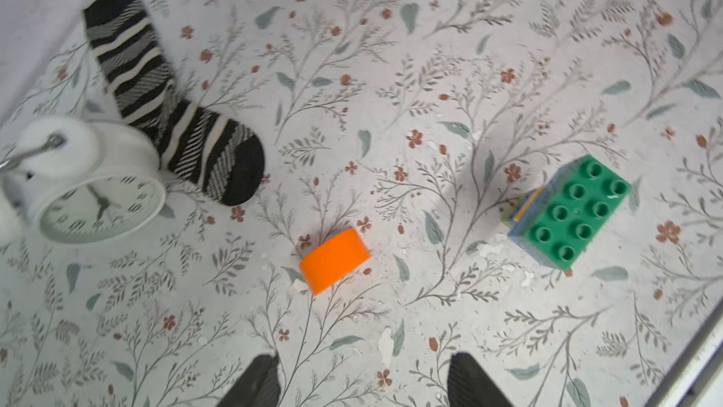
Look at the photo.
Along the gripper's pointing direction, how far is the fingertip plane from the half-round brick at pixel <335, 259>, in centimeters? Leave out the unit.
16.7
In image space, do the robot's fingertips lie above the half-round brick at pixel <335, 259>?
no
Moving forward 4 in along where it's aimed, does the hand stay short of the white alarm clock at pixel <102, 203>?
yes
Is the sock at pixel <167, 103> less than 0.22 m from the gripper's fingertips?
no
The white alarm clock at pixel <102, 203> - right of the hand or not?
no
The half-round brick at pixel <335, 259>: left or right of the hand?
left
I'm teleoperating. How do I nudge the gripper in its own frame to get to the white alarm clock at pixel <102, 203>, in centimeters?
24.1 left, 5.4 down, 19.2 forward
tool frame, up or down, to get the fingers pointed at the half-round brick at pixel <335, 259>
down
